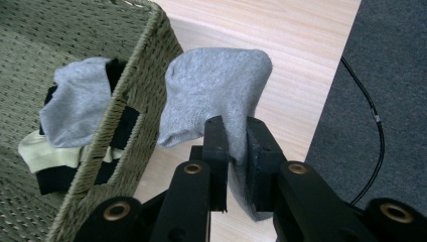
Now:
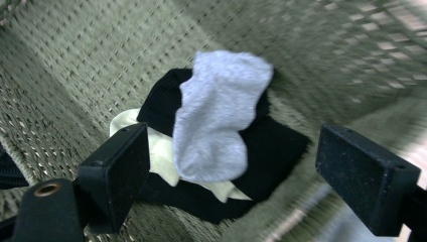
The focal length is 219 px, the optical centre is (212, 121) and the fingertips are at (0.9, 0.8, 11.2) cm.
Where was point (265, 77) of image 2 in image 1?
[101, 66]
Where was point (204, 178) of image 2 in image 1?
[72, 143]
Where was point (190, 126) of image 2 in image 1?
[54, 115]
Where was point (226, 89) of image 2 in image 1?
[81, 84]
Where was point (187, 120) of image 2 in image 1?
[48, 111]
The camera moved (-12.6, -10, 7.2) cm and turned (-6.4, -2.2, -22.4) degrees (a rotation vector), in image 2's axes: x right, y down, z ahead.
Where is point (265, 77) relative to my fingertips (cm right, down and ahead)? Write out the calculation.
In image 1: (101, 66)
Lens distortion: small
Corrected for the turn = (101, 66) rotated by (6.4, 2.2, 22.4) degrees = (141, 3)
Parallax in x = 141 − 265 = -124 px
Pixels from centre = 141 − 212 = -71 px
Depth = (focal length × move right − pixels from centre × move ahead) ÷ parallax = (219 × (-12.6) − (-71) × 7.2) ÷ (-124) = (-2759.4 − (-511.2)) ÷ (-124) = -2248.2 ÷ (-124) = 18.1 cm
Right of the camera = (x − centre x) × depth ÷ focal length = (265 − 212) × 18.1 ÷ 219 = 4.4 cm
Down from the camera = (y − centre y) × depth ÷ focal length = (77 − 121) × 18.1 ÷ 219 = -3.6 cm
Offset = (right, down, depth) − fingertips = (4.4, -3.6, 18.1) − (0.9, 0.8, 11.2) = (3.5, -4.4, 6.9) cm
Between the fingers? no
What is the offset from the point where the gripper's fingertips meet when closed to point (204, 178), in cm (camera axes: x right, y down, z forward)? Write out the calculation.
In image 1: (72, 143)
Lens distortion: small
Corrected for the turn = (72, 143) rotated by (6.4, 2.2, 22.4) degrees = (89, 66)
Parallax in x = 89 − 204 = -115 px
Pixels from centre = 89 − 212 = -123 px
Depth = (focal length × move right − pixels from centre × move ahead) ÷ parallax = (219 × (-12.6) − (-123) × 7.2) ÷ (-115) = (-2759.4 − (-885.6)) ÷ (-115) = -1873.8 ÷ (-115) = 16.3 cm
Right of the camera = (x − centre x) × depth ÷ focal length = (204 − 212) × 16.3 ÷ 219 = -0.6 cm
Down from the camera = (y − centre y) × depth ÷ focal length = (178 − 121) × 16.3 ÷ 219 = 4.2 cm
Offset = (right, down, depth) − fingertips = (-0.6, 4.2, 16.3) − (0.9, 0.8, 11.2) = (-1.5, 3.4, 5.1) cm
Between the fingers? no
